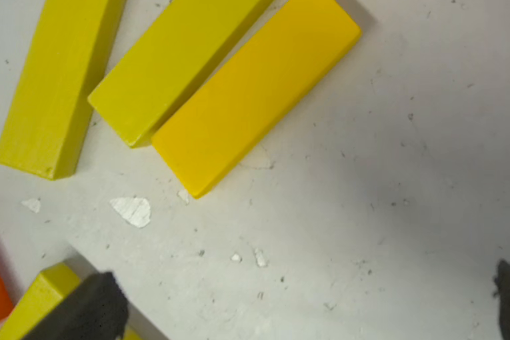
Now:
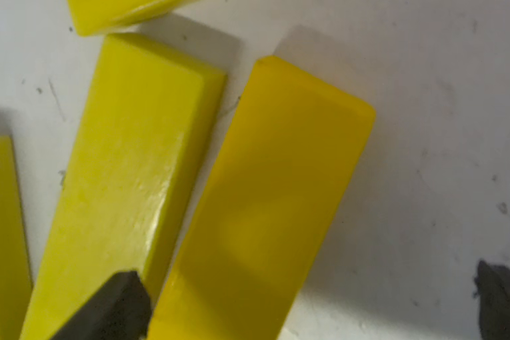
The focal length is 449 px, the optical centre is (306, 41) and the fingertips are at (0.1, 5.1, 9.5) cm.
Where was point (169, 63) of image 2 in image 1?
out of view
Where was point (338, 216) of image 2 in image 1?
[315, 87]
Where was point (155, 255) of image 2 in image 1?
[198, 74]
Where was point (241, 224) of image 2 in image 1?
[254, 74]
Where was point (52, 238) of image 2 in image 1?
[137, 44]
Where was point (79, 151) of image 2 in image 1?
out of view
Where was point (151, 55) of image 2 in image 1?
out of view
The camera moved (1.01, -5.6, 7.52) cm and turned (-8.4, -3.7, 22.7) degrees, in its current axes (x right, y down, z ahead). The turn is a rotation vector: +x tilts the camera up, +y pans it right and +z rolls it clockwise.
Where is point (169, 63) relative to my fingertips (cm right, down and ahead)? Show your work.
Same point in image 1: out of view, so can't triangulate
Estimated depth ≈ 11.1 cm
Right of the camera = (x - centre x) × depth / focal length = (169 - 306) × 11.1 / 449 = -3.4 cm
Down from the camera = (y - centre y) × depth / focal length = (63 - 41) × 11.1 / 449 = 0.5 cm
From the fingertips = (right, down, depth) - fingertips = (-3.4, 0.5, 11.1) - (0.1, 5.1, 9.5) = (-3.5, -4.6, 1.6) cm
Would the fingertips close on that exact spot? no
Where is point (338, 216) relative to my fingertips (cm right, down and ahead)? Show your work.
Same point in image 1: (315, 87)
Lens distortion: small
Corrected for the turn = (315, 87) rotated by (8.4, 3.7, -22.7) degrees = (348, 10)
Shift in y = 10 - 216 = -206 px
Pixels from centre = 10 - 41 = -31 px
Depth = (focal length × move down - pixels from centre × move ahead) / shift = (449 × (-5.6) - (-31) × 7.52) / (-206) = (-2514.4 - (-233.12)) / (-206) = -2281.28 / (-206) = 11.1 cm
Right of the camera ≈ 0.8 cm
Down from the camera ≈ 4.0 cm
From the fingertips = (right, down, depth) - fingertips = (0.8, 4.0, 11.1) - (0.1, 5.1, 9.5) = (0.7, -1.1, 1.6) cm
Would the fingertips close on that exact spot? no
